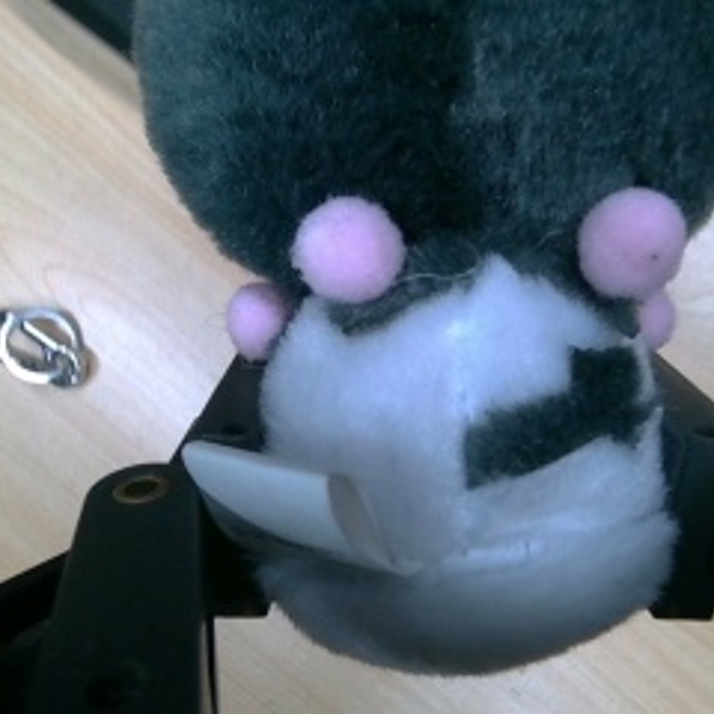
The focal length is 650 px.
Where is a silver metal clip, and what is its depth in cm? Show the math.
Location: (34, 343)
Endpoints: (35, 307), (35, 382)
Span in pixels = 382 - 307 = 75 px
Physical span: about 3.2 cm
Depth = focal length * physical span / span in pixels = 650 * 3.2 / 75 = 27.7 cm
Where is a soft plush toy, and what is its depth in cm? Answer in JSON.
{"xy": [453, 159], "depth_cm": 6.5}
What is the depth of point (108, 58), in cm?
27.4
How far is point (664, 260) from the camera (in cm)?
6.7
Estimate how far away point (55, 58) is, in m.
0.276
